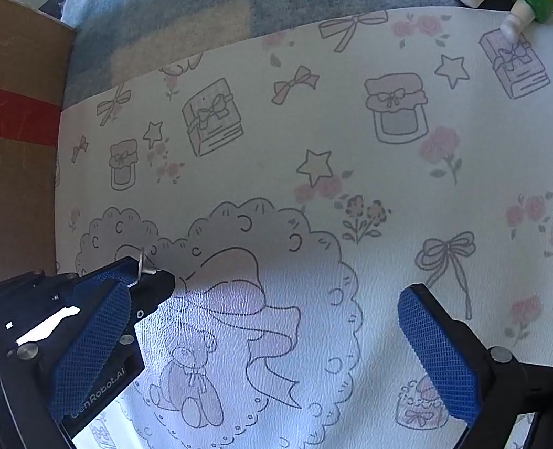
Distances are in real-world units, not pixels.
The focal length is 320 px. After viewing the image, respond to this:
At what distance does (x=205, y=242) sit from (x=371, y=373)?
4.77 inches

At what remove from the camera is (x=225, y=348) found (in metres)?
0.19

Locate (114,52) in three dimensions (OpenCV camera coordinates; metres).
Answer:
(-0.139, -0.145, 0.223)

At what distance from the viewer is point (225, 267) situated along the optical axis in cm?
18.5

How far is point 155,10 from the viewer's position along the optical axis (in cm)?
20.8

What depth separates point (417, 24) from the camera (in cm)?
14.0

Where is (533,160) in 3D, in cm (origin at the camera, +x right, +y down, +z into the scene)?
(13.4, -2.8, 12.5)

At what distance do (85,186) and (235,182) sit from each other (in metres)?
0.14

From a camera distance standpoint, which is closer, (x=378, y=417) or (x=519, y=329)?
(x=519, y=329)

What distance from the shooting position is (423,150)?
144 millimetres

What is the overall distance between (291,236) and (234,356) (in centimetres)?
8.3

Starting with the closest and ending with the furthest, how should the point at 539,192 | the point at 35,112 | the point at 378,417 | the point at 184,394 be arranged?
1. the point at 539,192
2. the point at 378,417
3. the point at 184,394
4. the point at 35,112

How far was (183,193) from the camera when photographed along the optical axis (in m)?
0.20

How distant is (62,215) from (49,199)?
22 mm

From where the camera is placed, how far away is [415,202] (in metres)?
0.15

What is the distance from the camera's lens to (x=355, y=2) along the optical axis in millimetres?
152

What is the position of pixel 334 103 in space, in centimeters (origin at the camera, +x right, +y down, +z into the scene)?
(3.1, -6.3, 16.0)

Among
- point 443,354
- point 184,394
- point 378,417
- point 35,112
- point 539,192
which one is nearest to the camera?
point 443,354

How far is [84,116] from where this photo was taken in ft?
0.77

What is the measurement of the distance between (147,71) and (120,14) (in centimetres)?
9.0

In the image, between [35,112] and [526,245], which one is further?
[35,112]

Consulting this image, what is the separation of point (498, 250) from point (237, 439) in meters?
0.20

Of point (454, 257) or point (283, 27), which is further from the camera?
point (283, 27)
